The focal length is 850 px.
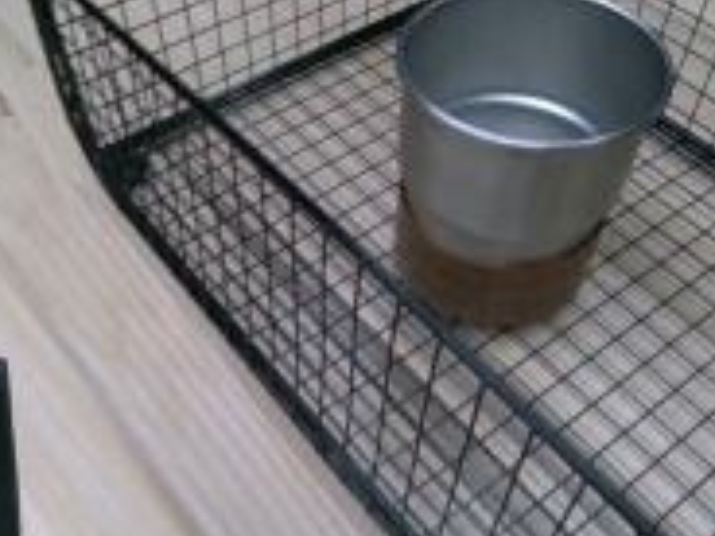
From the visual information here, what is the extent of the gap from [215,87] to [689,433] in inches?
9.71

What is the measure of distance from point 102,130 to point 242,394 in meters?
0.138

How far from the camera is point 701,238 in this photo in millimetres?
330

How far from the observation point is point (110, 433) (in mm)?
271

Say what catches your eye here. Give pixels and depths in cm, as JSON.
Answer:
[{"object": "cup", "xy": [526, 118], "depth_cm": 30.1}]

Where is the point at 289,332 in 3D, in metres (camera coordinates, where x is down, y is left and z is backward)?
(0.023, 0.024, -0.297)

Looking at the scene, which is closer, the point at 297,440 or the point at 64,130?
the point at 297,440

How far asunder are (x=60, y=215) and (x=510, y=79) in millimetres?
180

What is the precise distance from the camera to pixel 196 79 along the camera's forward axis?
15.43 inches

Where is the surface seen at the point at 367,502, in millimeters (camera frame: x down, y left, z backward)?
(72, -3, -255)

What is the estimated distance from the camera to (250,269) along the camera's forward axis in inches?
12.38

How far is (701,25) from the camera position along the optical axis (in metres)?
0.415

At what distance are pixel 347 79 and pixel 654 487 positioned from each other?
222 mm

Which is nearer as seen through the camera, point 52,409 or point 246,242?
point 52,409

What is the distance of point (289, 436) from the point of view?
27.2 centimetres

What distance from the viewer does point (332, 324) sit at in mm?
299

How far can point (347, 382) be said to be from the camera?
285 mm

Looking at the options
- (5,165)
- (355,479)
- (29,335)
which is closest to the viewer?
(355,479)
